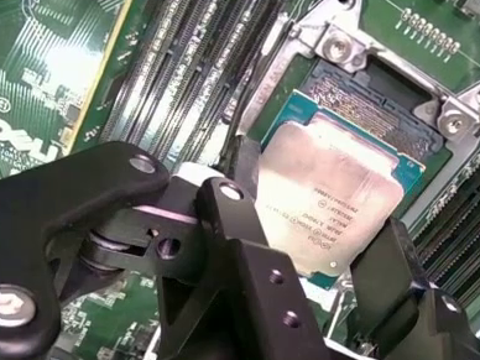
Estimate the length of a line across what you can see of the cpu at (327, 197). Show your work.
Physical size ≈ 4.4 cm
Edge pixels: (259, 157), (378, 228)
Size in the image = sqrt((378 - 259)^2 + (228 - 157)^2) = 139 px
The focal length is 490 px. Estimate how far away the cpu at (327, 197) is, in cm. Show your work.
Distance = focal length * physical size / size in the image = 490 * 4.4 / 139 = 15.5 cm
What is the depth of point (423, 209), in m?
0.184
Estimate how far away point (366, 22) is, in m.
0.152
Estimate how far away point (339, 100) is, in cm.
16.2
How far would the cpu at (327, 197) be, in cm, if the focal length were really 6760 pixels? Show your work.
Distance = focal length * physical size / size in the image = 6760 * 4.4 / 139 = 214.0 cm
